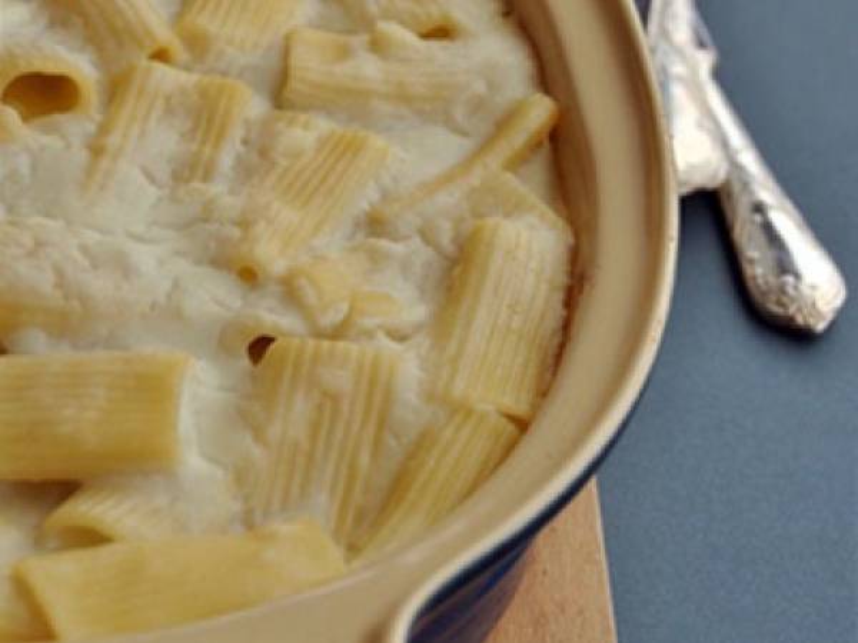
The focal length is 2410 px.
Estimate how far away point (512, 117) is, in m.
0.426
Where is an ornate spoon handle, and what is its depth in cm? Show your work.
Position in the image: (772, 235)
Edge pixels: (704, 75), (818, 332)
Size in pixels = √((818 - 704)² + (332 - 75)²) = 281 px
Real size ≈ 6.8 cm
Depth = focal length · real size / size in pixels = 2410 · 6.8 / 281 = 58.3 cm
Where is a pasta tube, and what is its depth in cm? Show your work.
Position in the image: (175, 579)
Edge pixels: (35, 596), (341, 553)
Size in pixels = √((341 - 35)² + (596 - 553)²) = 309 px
Real size ≈ 4.5 cm
Depth = focal length · real size / size in pixels = 2410 · 4.5 / 309 = 35.1 cm
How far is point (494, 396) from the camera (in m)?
0.386
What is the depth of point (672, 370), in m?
0.558
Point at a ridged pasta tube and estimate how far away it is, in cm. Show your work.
Position in the image: (321, 427)
Edge pixels: (306, 510), (335, 342)
Size in pixels = √((335 - 306)² + (510 - 342)²) = 170 px
Real size ≈ 2.7 cm
Depth = focal length · real size / size in pixels = 2410 · 2.7 / 170 = 38.3 cm
